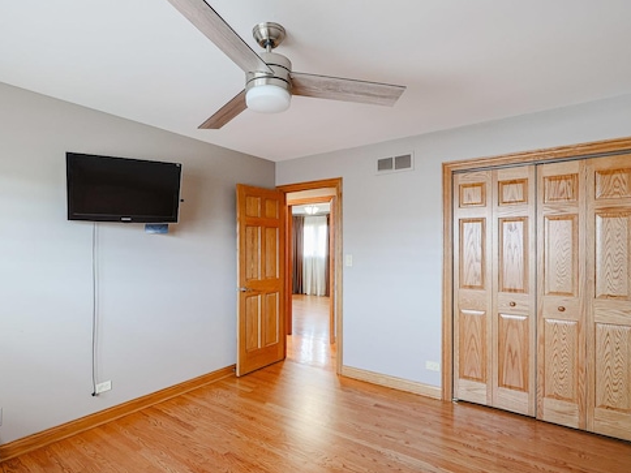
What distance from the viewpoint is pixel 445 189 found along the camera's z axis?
3323 mm

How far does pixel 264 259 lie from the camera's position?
4.03 m

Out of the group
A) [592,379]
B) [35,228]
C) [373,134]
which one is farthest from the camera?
[373,134]

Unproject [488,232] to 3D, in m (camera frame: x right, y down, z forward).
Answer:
(1.45, -0.03, 3.18)

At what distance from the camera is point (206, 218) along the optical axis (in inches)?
140

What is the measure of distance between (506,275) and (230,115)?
2548mm

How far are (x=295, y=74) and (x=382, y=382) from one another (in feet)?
9.89

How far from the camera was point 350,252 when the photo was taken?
3.83 metres

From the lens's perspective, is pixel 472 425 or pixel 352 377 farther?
pixel 352 377

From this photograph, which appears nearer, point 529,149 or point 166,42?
point 166,42

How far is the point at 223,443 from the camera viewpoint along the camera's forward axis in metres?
2.42

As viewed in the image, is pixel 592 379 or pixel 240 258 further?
pixel 240 258

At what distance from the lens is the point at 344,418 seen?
2852 mm

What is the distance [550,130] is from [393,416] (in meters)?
2.55

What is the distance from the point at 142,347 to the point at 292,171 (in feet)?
8.27

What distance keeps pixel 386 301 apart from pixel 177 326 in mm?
2037

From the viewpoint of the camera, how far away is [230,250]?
3815 millimetres

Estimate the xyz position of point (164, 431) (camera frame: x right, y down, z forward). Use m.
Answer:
(-1.14, 1.47, 2.54)

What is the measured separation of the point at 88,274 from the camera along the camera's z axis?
2570mm

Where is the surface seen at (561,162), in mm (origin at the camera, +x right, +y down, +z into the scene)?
(1858, -563, 2924)

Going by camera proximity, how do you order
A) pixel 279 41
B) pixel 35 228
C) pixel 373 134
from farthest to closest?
1. pixel 373 134
2. pixel 35 228
3. pixel 279 41

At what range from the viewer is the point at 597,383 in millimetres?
2757

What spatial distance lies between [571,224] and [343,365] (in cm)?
238
